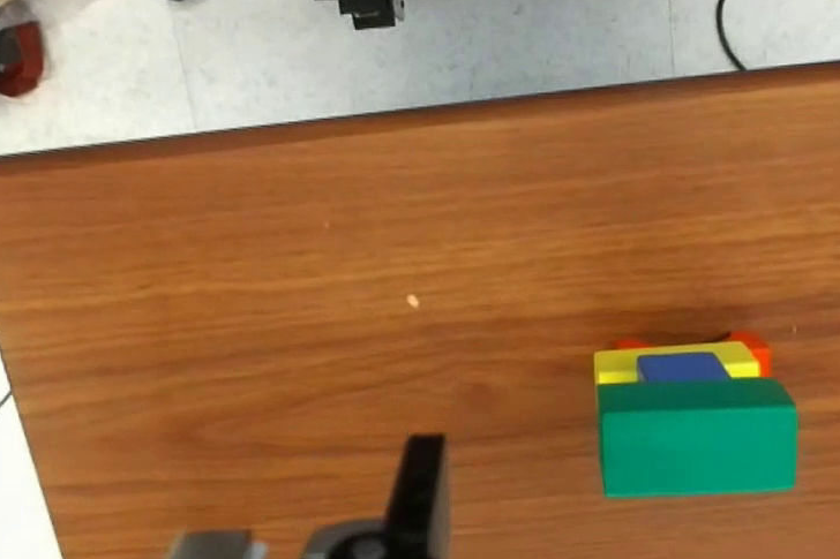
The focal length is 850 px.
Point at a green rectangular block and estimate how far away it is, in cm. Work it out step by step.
Location: (699, 438)
Endpoints: (599, 441), (797, 433)
Apparent size = √((797 − 599)² + (441 − 433)²) = 198 px
Actual size ≈ 6.1 cm
Distance = focal length × actual size ÷ apparent size = 850 × 6.1 ÷ 198 = 26.2 cm
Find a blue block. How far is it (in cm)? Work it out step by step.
Location: (668, 365)
Endpoints: (637, 367), (724, 367)
Apparent size = 724 − 637 = 87 px
Actual size ≈ 3.2 cm
Distance = focal length × actual size ÷ apparent size = 850 × 3.2 ÷ 87 = 31.3 cm
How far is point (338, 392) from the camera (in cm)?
39.5
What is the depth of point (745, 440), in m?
0.263
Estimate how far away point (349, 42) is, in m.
1.069
